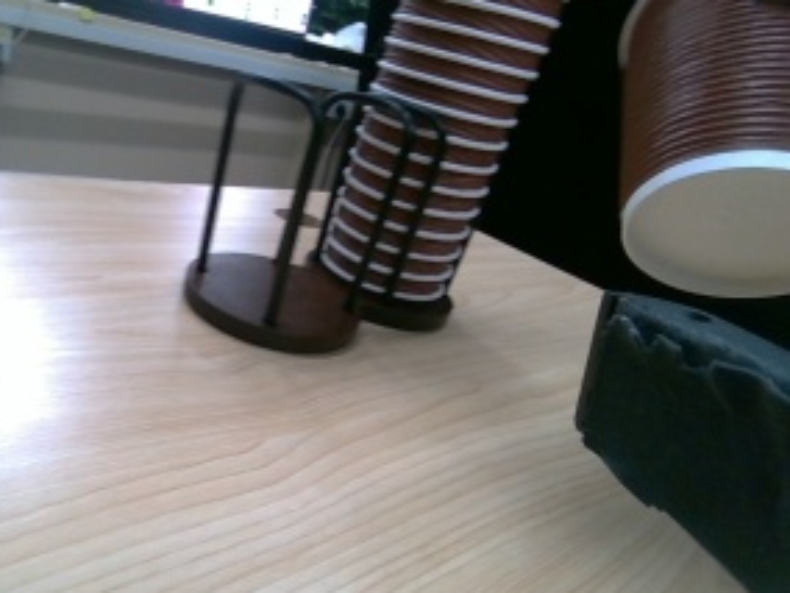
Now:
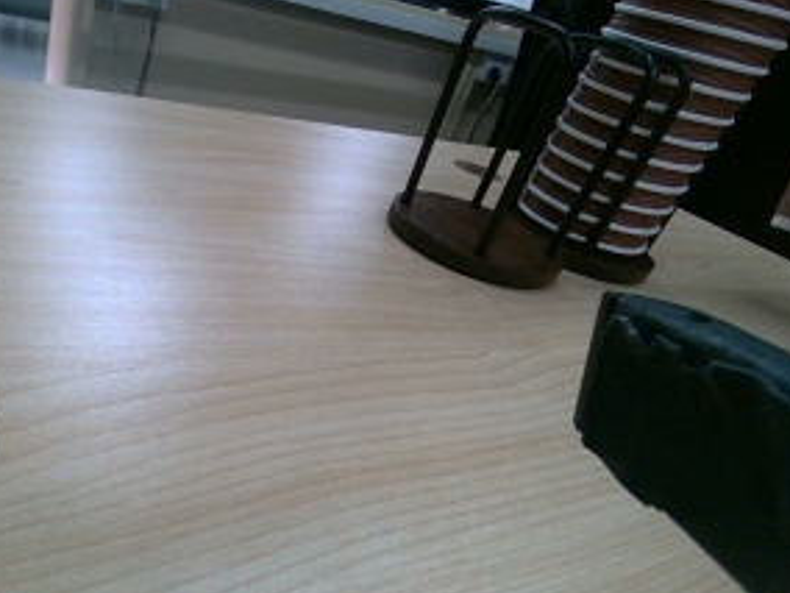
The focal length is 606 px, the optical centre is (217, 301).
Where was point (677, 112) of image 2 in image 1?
[440, 163]
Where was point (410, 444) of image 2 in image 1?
[139, 590]
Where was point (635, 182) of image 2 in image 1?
[417, 231]
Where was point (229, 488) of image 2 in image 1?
out of view
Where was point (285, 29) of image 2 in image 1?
[136, 76]
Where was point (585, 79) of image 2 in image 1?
[363, 134]
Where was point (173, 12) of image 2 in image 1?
[17, 64]
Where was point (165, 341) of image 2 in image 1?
out of view
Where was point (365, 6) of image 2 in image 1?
[213, 52]
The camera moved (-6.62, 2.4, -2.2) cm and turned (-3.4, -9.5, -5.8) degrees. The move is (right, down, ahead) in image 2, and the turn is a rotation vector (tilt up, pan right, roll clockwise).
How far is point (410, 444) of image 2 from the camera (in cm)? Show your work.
Same point in image 1: (139, 590)
Lens distortion: small
Corrected for the turn = (139, 590) rotated by (3.4, 9.5, 5.8) degrees = (215, 540)
Shift in x = 215 - 410 = -195 px
Pixels from centre = 215 - 217 = -2 px
Depth = (focal length * move right - pixels from centre * move ahead) / shift = (606 * (-6.62) - (-2) * (-2.2)) / (-195) = (-4011.72 - 4.4) / (-195) = -4016.12 / (-195) = 20.6 cm
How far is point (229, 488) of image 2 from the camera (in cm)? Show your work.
Same point in image 1: out of view, so can't triangulate
Estimated depth ~ 16.9 cm
